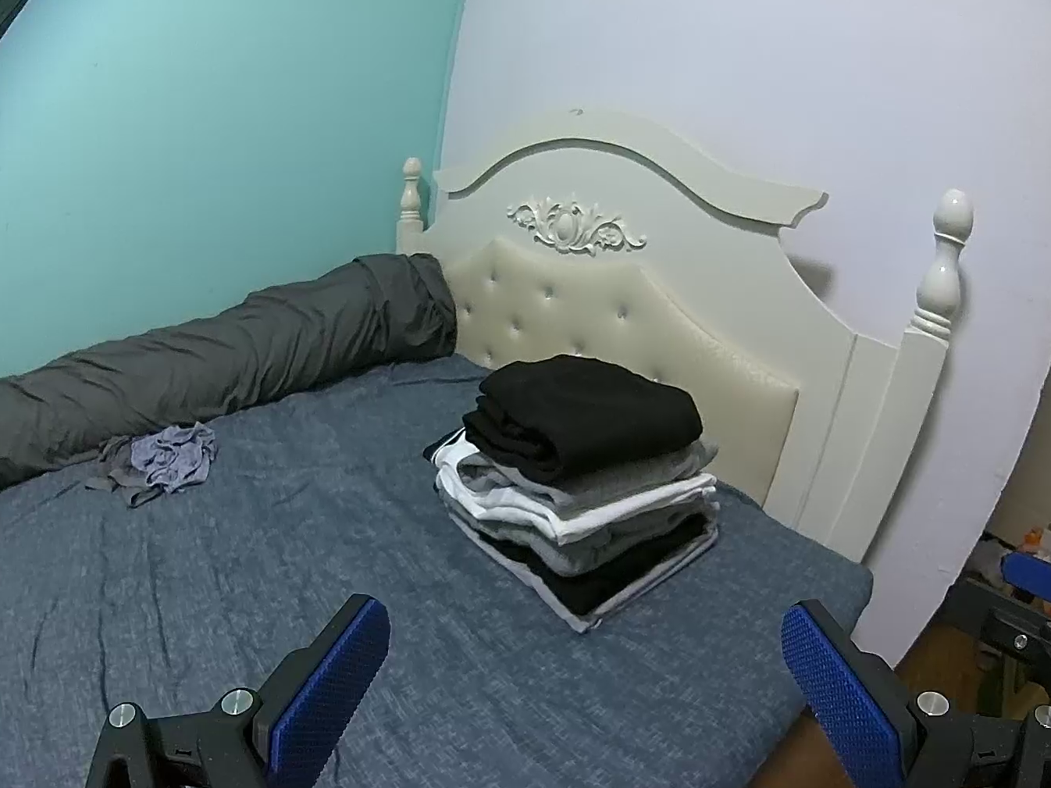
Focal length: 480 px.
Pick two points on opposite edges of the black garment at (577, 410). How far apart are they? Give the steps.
Real size ≈ 26.1 cm
Endpoints: (469, 439), (671, 386)
Apparent size = sqrt((671 - 469)^2 + (439 - 386)^2) = 209 px
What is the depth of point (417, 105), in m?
1.149
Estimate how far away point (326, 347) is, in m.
1.031
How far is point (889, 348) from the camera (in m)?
0.571
